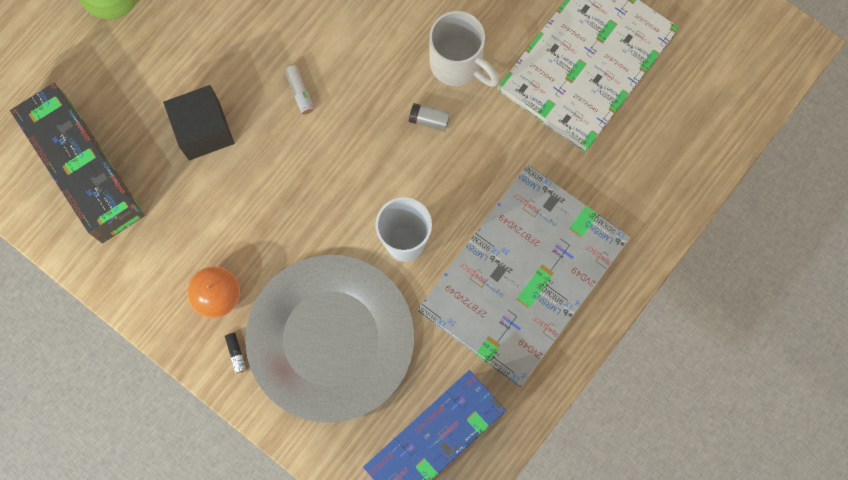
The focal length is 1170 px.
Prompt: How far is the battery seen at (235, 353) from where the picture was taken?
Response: ~5 ft.

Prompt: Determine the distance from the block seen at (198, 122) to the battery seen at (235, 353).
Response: ~1 ft.

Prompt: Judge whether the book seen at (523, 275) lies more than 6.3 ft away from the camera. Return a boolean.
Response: False

